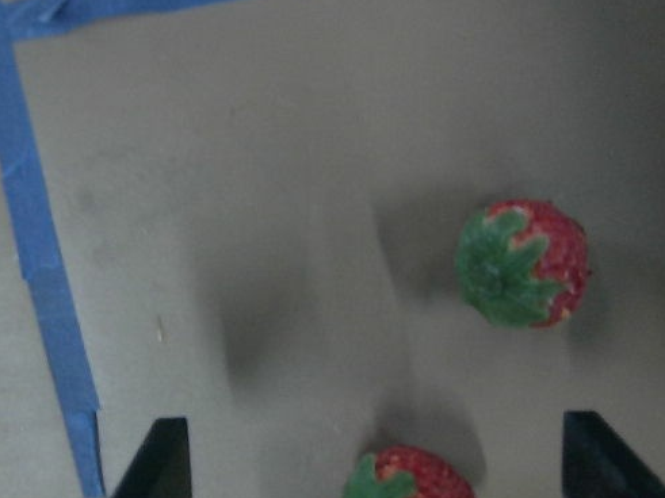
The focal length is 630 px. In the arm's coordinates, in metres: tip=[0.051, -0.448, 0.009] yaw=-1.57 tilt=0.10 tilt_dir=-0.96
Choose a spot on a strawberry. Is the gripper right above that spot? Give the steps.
Strawberry: pixel (405, 486)
Where the gripper would land: (364, 411)
Offset right in the image ≈ 0.008 m
Offset up in the image ≈ -0.012 m
Image right, in the arm's axes = (cos(yaw), sin(yaw)) = (cos(-1.57), sin(-1.57)) = (0.001, -1.000)
Image up, in the arm's axes = (-sin(yaw), cos(yaw)) = (1.000, 0.001)
Move = offset right * image right + offset up * image up = 0.008 * (0.001, -1.000) + (-0.012) * (1.000, 0.001) = (-0.012, -0.008) m
Target = tip + move = (0.051, -0.448) + (-0.012, -0.008) = (0.039, -0.456) m
Length of the move = sqrt((-0.012)^2 + (-0.008)^2) = 0.014 m
Lined up (within 0.02 m)? 0.014 < 0.02, so yes
